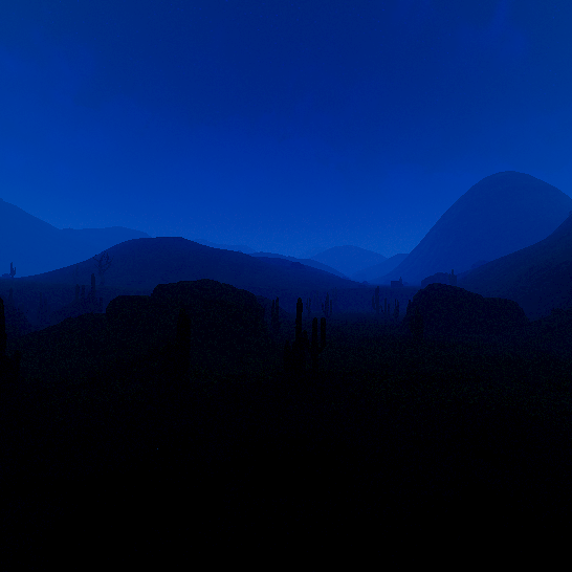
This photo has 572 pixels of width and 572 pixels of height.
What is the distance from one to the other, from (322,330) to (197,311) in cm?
1316

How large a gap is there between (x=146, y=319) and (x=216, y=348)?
205 inches

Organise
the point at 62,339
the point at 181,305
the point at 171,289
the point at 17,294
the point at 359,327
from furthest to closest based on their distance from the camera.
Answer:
the point at 17,294
the point at 359,327
the point at 171,289
the point at 181,305
the point at 62,339

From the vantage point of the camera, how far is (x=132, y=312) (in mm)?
23372

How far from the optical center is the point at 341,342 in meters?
27.0

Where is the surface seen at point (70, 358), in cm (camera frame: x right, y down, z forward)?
(-1239, 420, 1982)

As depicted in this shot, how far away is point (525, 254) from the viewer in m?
67.6

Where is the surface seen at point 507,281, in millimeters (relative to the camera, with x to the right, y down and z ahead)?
(39657, -859, 58388)

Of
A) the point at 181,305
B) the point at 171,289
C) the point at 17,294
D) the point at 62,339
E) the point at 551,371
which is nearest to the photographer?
the point at 551,371

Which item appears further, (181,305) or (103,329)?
(181,305)

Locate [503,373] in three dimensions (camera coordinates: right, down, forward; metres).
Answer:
(11.23, 4.51, 16.81)

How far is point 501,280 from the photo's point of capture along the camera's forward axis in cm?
6118

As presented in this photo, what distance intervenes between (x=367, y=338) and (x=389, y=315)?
93.1 ft

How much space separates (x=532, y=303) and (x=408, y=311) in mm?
22968

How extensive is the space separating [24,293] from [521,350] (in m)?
64.6

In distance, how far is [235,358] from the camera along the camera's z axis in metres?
20.6

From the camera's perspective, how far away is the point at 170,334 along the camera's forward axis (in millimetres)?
20079

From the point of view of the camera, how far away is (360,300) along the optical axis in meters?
78.3

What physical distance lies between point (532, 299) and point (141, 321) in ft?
168

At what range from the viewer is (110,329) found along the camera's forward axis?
2289 centimetres

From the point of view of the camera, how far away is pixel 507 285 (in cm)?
5710

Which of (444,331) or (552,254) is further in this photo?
(552,254)

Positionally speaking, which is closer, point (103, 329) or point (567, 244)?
point (103, 329)
